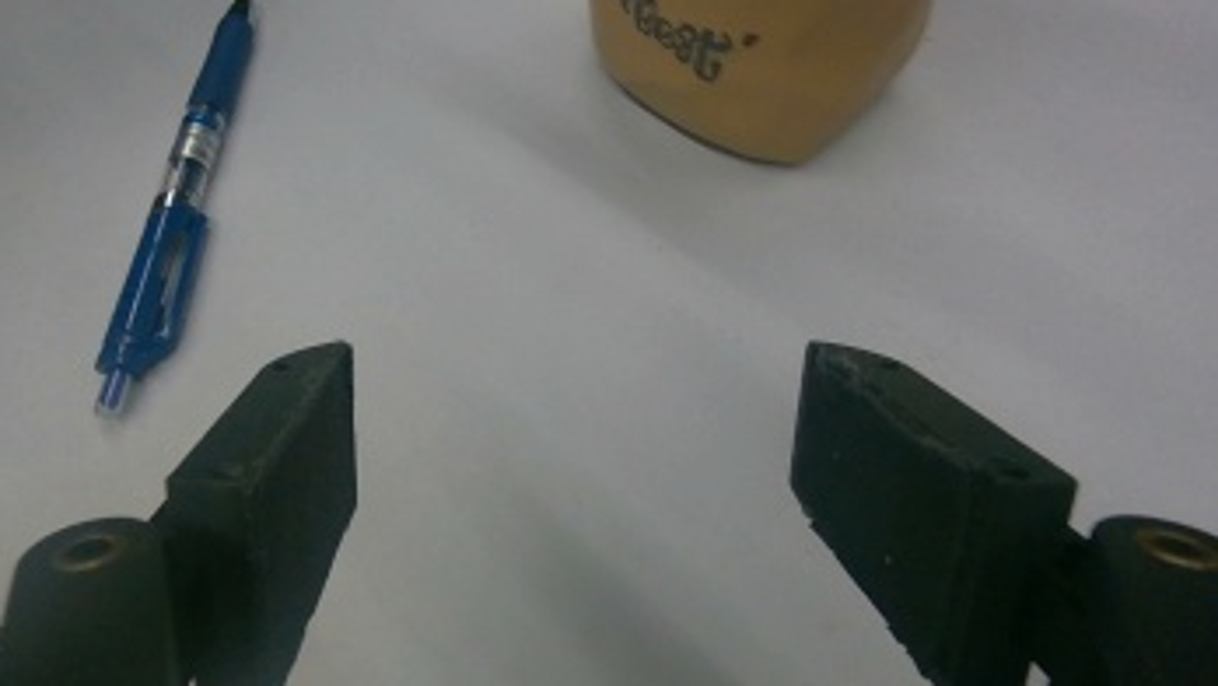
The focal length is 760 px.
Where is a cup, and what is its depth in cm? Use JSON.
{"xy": [754, 50], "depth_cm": 16.6}
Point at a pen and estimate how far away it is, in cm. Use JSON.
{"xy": [169, 229], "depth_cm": 19.8}
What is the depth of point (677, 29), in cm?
17.4
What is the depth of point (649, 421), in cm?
16.7
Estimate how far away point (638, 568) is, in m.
0.152
